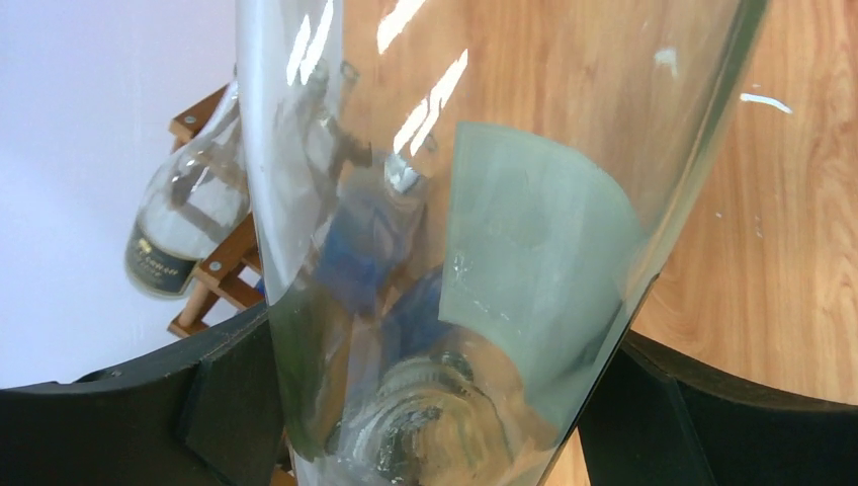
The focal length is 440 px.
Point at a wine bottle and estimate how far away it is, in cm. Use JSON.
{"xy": [194, 207], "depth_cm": 35.4}
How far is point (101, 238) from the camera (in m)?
0.540
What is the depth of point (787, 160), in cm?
25.9
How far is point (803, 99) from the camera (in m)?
0.253
